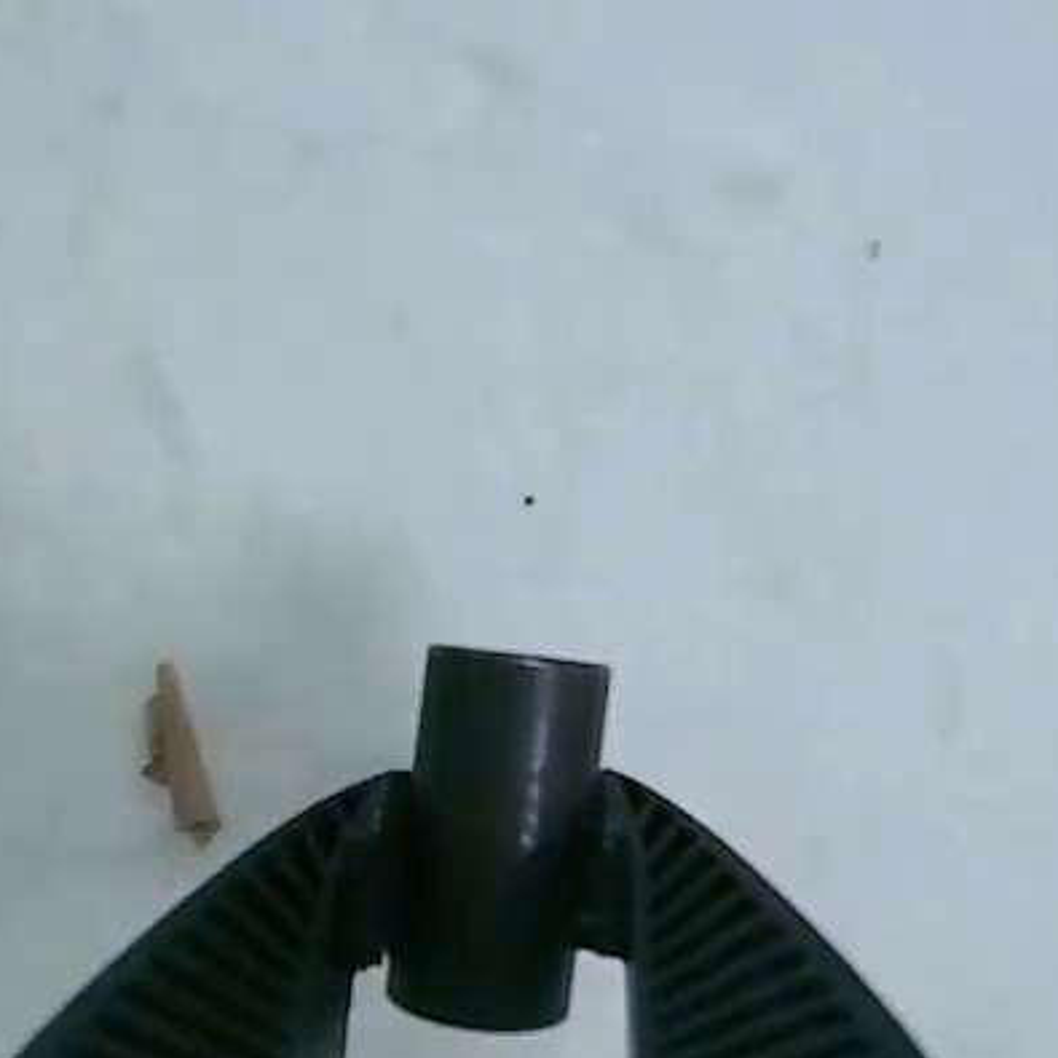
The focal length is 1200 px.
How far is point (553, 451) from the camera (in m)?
0.147
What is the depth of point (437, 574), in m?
0.147
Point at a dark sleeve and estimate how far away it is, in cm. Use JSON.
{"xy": [510, 764], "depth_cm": 11.5}
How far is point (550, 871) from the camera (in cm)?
11.7
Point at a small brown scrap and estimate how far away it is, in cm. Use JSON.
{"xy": [180, 759], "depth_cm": 14.6}
